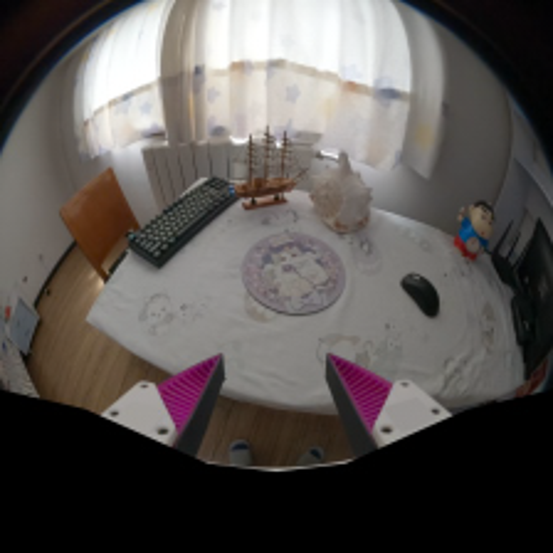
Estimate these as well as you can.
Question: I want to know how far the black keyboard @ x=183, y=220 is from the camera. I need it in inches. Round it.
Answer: About 19 in.

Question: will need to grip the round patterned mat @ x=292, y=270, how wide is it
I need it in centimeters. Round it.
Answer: 22 cm or so.

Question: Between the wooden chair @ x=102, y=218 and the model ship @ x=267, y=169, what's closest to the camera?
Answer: The model ship.

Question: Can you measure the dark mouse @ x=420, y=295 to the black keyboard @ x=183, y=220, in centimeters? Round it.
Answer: Straight line: 59 cm.

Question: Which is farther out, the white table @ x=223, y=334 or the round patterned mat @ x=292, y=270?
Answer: The round patterned mat lies farther out.

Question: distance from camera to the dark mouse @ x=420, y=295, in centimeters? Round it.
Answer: It's 41 cm away.

